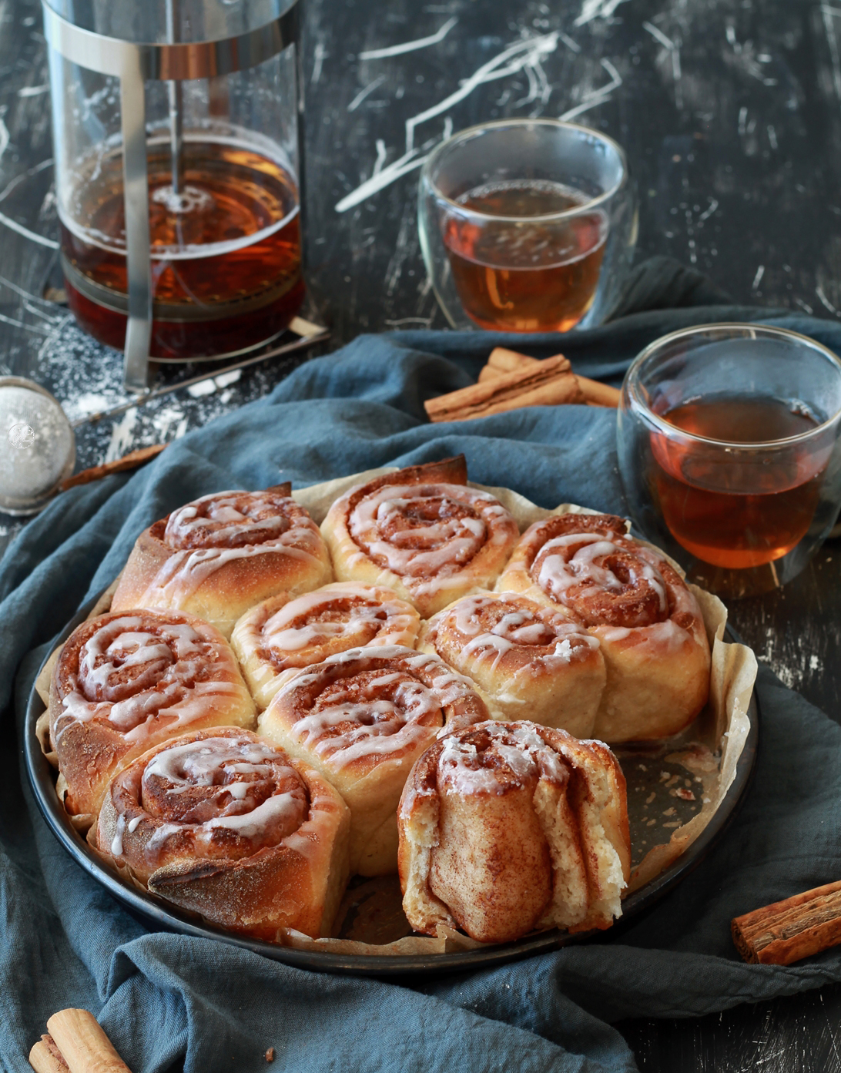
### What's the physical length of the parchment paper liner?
26.8 centimeters, roughly.

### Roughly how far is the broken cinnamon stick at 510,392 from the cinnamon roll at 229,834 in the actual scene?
Straight line: 34.5 centimeters.

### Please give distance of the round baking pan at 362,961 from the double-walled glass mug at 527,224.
Roughly 42.0 centimeters.

